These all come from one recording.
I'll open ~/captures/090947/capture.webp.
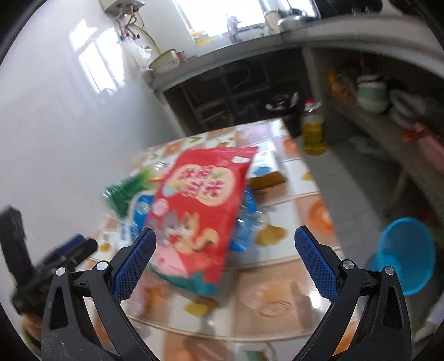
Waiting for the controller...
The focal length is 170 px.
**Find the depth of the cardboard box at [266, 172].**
285 millimetres.

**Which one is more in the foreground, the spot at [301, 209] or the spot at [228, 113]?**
The spot at [301, 209].

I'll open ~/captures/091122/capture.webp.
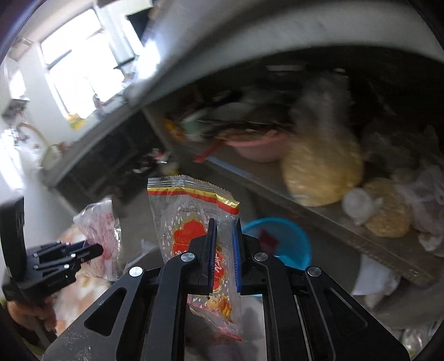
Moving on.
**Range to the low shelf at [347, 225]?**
248 millimetres.

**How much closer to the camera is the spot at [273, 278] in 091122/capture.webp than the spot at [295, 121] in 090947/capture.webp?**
1023 millimetres.

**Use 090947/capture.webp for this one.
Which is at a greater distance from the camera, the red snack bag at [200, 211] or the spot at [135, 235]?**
The spot at [135, 235].

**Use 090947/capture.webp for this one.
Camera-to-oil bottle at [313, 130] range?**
910 millimetres.

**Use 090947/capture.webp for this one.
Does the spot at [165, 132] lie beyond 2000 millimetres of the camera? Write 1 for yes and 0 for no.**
0

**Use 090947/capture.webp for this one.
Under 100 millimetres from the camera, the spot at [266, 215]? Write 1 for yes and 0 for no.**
0

